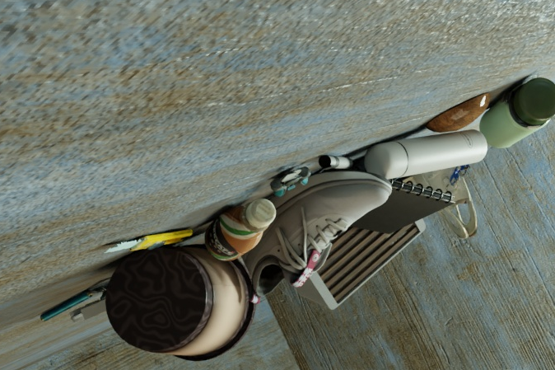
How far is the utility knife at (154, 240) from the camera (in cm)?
87.4
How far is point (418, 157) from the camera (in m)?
1.074
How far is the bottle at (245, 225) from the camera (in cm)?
95.2
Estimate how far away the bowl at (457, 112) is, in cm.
109.5
